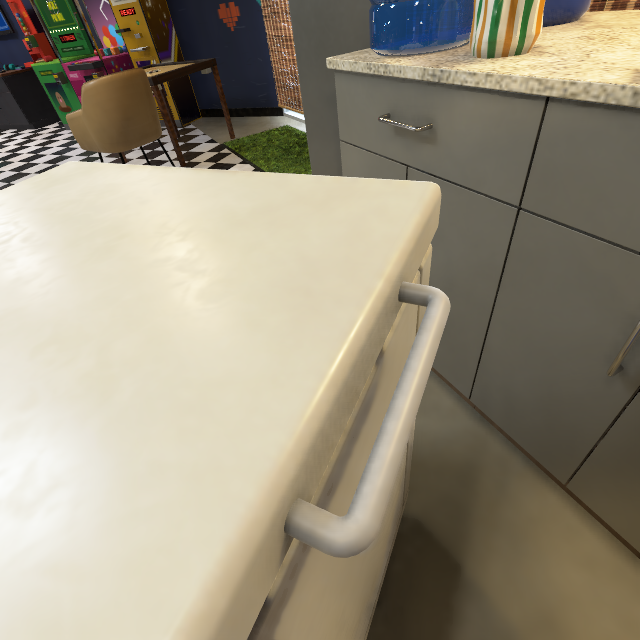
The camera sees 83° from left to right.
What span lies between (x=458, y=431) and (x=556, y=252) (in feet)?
2.173

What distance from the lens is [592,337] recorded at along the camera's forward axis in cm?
67.5

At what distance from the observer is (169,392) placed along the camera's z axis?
0.729ft

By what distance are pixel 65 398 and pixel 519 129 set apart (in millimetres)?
755

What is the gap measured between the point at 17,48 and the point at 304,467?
830.2cm

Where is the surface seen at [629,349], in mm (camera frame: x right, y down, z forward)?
(503, 48, 588)

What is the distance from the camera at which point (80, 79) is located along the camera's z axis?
450.2 centimetres

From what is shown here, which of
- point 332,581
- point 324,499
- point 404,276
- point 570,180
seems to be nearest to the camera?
point 324,499

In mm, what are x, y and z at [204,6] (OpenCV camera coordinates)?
(-1280, -3474, 4010)

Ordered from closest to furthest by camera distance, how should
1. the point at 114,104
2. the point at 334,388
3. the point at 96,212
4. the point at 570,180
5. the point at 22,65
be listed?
1. the point at 334,388
2. the point at 96,212
3. the point at 570,180
4. the point at 114,104
5. the point at 22,65

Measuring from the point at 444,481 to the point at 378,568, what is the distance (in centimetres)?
42.2

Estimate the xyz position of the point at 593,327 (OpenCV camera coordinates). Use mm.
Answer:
(503, 14, 665)

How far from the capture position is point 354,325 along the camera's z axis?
24.8 cm

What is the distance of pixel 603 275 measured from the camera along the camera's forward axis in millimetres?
611

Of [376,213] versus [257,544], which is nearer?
[257,544]

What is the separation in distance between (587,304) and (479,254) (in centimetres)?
24.5

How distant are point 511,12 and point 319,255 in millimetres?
712

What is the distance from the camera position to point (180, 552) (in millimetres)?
155

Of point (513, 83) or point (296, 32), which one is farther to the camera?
point (296, 32)

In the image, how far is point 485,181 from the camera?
2.421 feet

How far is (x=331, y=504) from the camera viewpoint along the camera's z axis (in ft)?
0.911

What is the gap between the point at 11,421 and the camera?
221 millimetres

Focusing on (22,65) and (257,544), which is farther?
(22,65)
